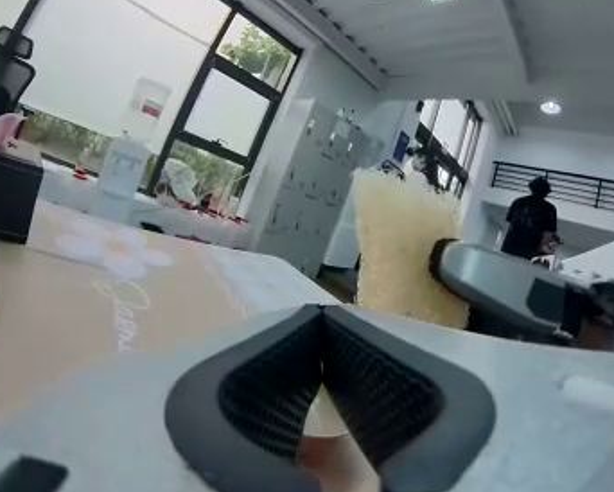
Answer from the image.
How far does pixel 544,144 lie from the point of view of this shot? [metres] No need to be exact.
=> 3.83 m, roughly.
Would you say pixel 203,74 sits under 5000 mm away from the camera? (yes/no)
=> yes
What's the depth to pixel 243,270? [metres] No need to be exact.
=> 0.55 m or so.
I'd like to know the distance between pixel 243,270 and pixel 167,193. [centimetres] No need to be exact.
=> Somewhere around 232 cm.
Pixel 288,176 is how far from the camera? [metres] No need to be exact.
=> Around 2.50 m.
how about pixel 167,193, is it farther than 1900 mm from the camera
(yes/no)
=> yes
